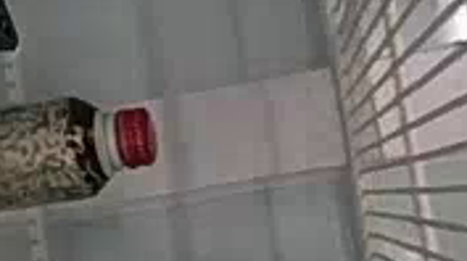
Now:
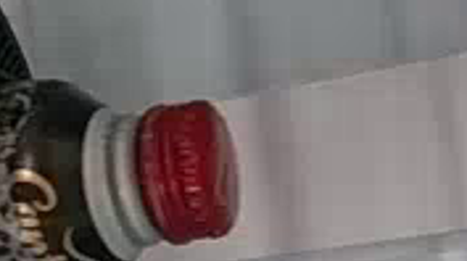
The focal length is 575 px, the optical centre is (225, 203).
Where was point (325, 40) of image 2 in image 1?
[202, 66]
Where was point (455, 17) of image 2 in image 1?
[274, 56]
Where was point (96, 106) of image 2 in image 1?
[95, 108]
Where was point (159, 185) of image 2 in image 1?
[125, 142]
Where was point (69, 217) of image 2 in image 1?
[89, 155]
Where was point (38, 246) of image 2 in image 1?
[76, 166]
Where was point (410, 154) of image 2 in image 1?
[248, 133]
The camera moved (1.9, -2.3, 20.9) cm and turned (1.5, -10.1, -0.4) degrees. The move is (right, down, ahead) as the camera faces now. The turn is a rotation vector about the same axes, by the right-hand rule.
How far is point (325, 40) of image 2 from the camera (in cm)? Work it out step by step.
Match in image 1: (202, 66)
Lens distortion: small
With the camera's turn undone = (202, 66) rotated by (-1.5, 10.1, 0.4) degrees = (305, 81)
Parallax in y = 81 - 40 = 41 px
Pixels from centre = 81 - 203 = -122 px
Depth = (focal length × move down - pixels from centre × move ahead) / parallax = (575 × (-2.3) - (-122) × 20.9) / 41 = (-1322.5 - (-2549.8)) / 41 = 1227.3 / 41 = 29.9 cm
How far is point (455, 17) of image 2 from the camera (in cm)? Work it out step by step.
Match in image 1: (274, 56)
Lens distortion: small
With the camera's turn undone = (274, 56) rotated by (-1.5, 10.1, 0.4) degrees = (379, 68)
Parallax in x = 379 - 455 = -76 px
Pixels from centre = 379 - 225 = 154 px
Depth = (focal length × move right - pixels from centre × move ahead) / parallax = (575 × 1.9 - 154 × 20.9) / (-76) = (1092.5 - 3218.6) / (-76) = -2126.1 / (-76) = 28.0 cm
